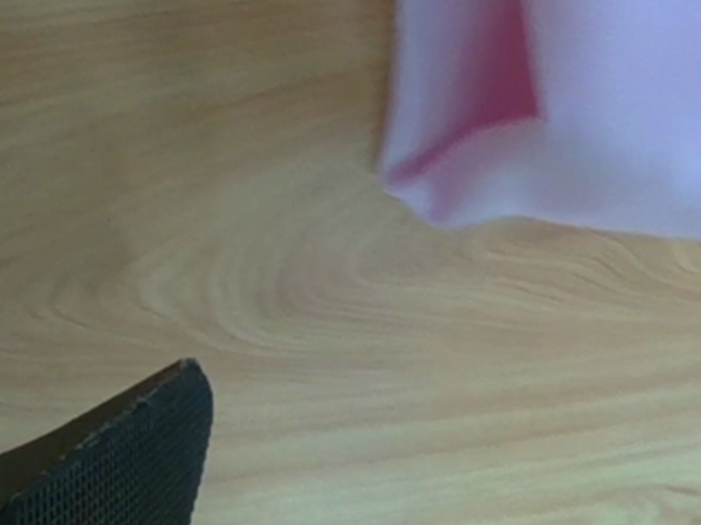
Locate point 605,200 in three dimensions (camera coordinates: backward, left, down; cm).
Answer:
(-16.5, -4.5, -1.1)

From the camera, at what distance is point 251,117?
16.6 cm

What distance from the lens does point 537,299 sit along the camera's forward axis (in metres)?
0.20

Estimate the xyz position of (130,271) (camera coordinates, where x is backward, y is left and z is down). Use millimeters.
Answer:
(-174, 38, 2)

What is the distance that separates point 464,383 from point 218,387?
54 millimetres

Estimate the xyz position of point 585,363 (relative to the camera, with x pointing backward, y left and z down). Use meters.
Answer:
(-0.216, -0.055, 0.024)

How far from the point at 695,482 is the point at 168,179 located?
0.17 meters

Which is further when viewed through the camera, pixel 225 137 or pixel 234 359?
pixel 234 359

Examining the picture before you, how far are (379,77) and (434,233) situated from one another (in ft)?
0.11

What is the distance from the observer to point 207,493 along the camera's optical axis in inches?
8.02

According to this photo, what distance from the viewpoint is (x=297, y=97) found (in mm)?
166

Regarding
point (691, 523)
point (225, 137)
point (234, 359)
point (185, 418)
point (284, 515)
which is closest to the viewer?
point (185, 418)

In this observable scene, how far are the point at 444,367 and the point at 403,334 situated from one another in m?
0.01

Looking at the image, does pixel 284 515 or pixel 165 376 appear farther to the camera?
pixel 284 515

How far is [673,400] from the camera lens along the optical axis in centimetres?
23.1

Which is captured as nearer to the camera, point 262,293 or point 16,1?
point 16,1

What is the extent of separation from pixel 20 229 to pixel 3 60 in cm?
2.9

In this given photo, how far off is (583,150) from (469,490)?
4.03 inches

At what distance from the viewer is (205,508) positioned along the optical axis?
0.675 ft

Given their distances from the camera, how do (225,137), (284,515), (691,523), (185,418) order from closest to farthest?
(185,418) < (225,137) < (284,515) < (691,523)

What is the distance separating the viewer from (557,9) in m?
0.14

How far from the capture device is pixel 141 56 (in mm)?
156

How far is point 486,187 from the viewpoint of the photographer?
0.566 ft
